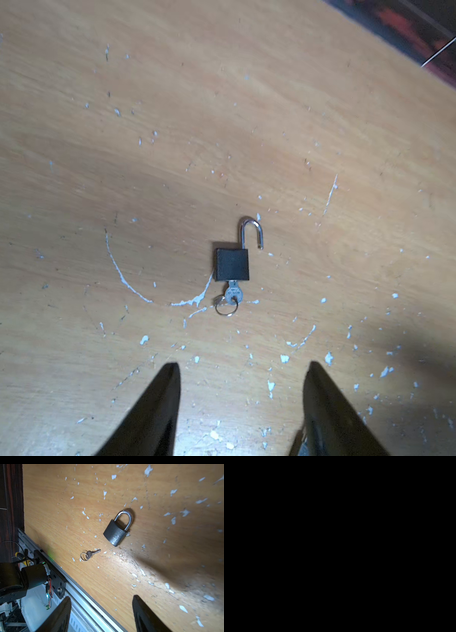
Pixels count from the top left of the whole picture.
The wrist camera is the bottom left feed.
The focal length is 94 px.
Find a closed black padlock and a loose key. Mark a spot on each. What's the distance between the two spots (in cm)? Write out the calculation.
Closed black padlock: at (116, 533), depth ≈ 14.6 cm
Loose key: at (90, 553), depth ≈ 19.8 cm
Difference in the image plane ≈ 5.6 cm
Depth difference = 19.8 − 14.6 = 5.2 cm
Distance = √(difference in the image plane² + depth difference²) = √(5.6² + 5.2²) = 7.6 cm
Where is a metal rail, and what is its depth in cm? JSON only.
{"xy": [80, 595], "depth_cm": 24.0}
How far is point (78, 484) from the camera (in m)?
0.195
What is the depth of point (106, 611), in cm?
19.5
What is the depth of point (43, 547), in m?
0.338
